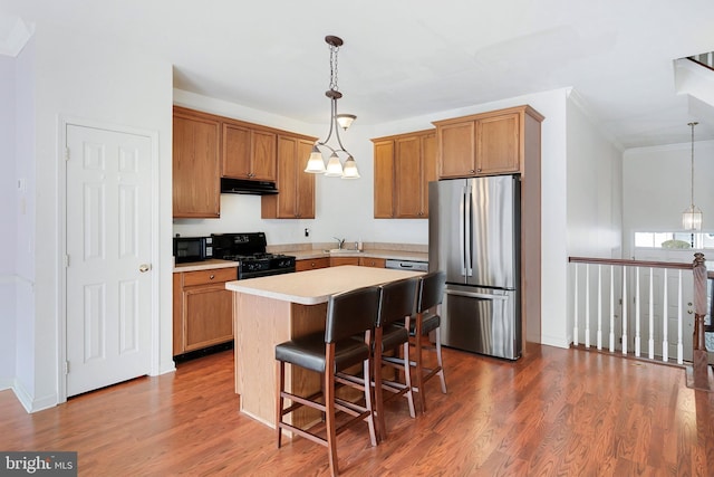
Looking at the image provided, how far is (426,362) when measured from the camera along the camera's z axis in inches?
147

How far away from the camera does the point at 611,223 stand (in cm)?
638

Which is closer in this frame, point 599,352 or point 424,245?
point 599,352

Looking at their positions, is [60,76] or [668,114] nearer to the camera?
[60,76]

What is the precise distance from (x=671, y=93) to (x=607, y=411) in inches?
138

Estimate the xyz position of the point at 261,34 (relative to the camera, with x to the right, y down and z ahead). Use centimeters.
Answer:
(-71, -152, 300)

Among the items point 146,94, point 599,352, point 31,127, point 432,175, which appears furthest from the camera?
point 432,175

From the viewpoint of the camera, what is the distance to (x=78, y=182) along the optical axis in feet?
9.75

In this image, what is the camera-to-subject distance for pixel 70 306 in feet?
9.67

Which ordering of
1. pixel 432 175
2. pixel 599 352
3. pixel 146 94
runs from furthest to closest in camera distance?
pixel 432 175 > pixel 599 352 > pixel 146 94

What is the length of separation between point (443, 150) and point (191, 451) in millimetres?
3560

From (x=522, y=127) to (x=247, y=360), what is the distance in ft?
10.5

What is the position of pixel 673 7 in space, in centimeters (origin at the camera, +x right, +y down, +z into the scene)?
(205, -149, 260)

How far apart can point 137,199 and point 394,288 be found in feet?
7.53

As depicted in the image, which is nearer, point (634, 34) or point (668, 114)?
point (634, 34)

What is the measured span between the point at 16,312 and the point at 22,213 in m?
0.80

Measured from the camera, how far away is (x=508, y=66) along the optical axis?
3582 millimetres

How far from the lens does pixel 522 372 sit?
3514mm

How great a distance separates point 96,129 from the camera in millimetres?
3055

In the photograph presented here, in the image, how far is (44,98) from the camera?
2.80 meters

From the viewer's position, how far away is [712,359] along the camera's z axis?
5.70 metres

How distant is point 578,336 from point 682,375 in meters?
1.23

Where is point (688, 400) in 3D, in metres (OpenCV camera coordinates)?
(2.43, 1.18, 2.94)
